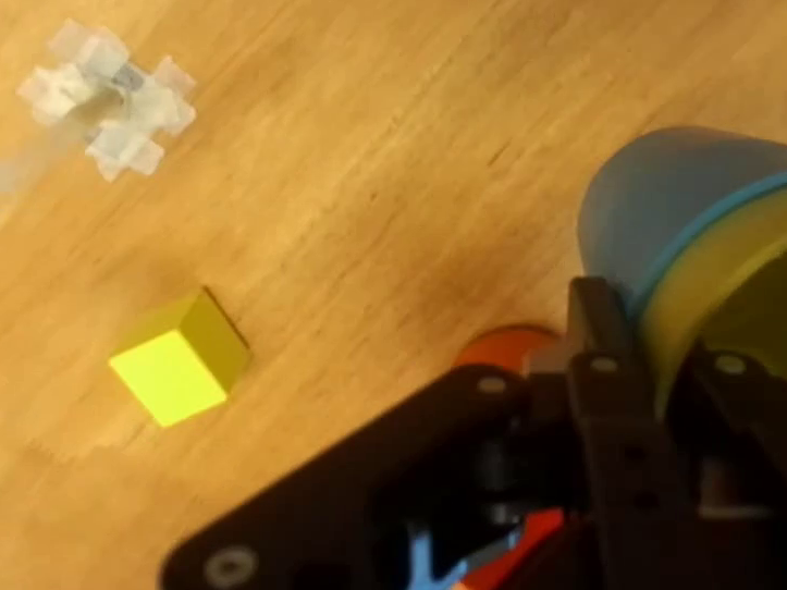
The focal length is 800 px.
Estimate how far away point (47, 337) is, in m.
0.30
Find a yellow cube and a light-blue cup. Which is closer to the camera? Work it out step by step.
Yellow cube: at (180, 361), depth ≈ 28.1 cm
Light-blue cup: at (688, 171), depth ≈ 17.2 cm
Compare the depths: 17.2 < 28.1
Closer to the camera: light-blue cup
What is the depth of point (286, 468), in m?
0.34
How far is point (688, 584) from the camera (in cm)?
7.4
